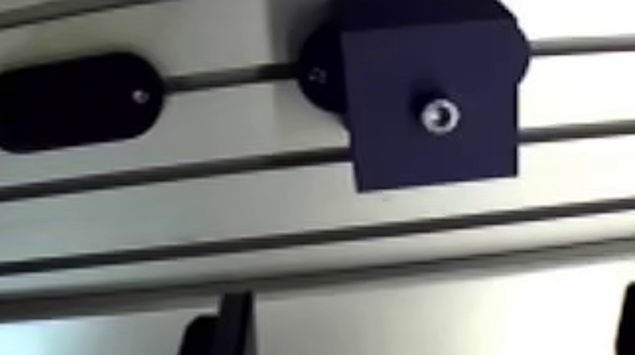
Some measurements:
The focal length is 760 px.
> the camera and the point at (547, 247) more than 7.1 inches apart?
yes
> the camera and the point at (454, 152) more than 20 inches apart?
no
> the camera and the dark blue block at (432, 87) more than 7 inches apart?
yes
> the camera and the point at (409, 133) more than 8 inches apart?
yes
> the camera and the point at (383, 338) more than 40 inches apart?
no
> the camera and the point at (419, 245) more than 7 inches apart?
yes
